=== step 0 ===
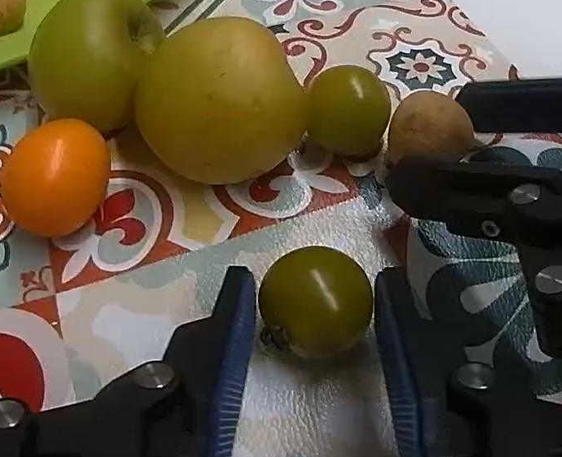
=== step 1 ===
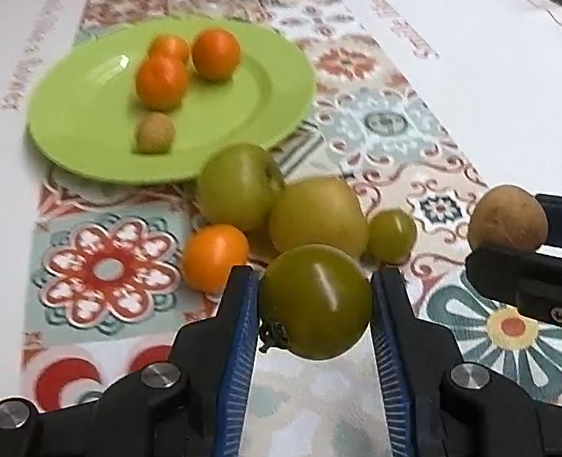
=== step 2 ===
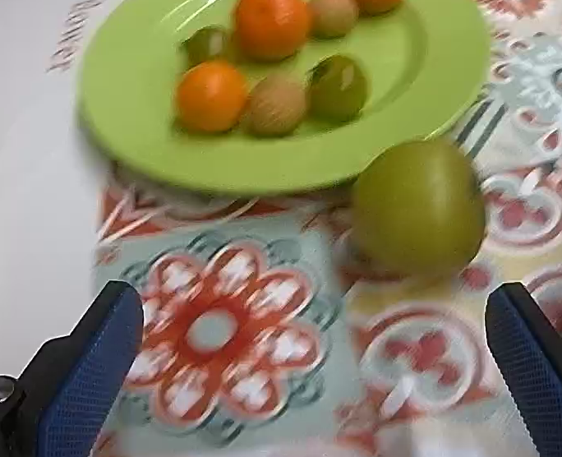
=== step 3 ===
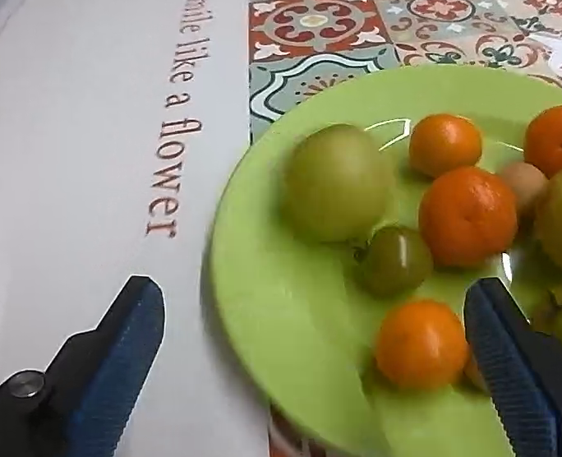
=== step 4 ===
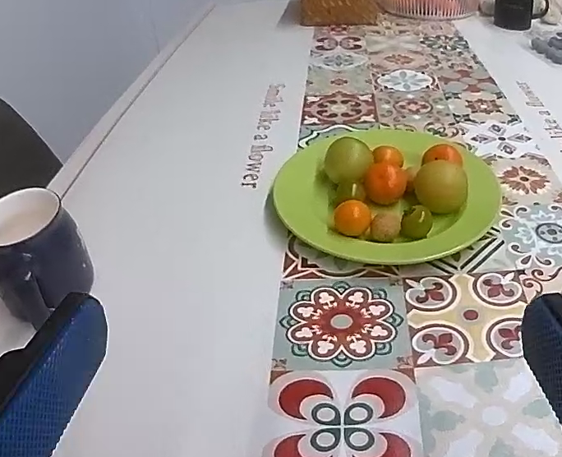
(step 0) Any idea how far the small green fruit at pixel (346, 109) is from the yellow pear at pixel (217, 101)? Approximately 1.7 inches.
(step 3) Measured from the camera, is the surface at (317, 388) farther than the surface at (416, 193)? No.
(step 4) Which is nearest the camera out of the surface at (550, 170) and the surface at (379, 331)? The surface at (379, 331).
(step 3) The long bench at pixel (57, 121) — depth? Approximately 12.8 inches.
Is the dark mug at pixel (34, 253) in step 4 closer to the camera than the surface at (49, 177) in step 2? No.
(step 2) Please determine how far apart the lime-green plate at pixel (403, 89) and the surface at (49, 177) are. Approximately 7.2 inches.
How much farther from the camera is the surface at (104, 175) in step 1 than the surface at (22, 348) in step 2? 4.2 inches.
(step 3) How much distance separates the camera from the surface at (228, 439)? Approximately 7.3 inches.
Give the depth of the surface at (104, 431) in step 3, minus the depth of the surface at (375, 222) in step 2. -3.0 inches.
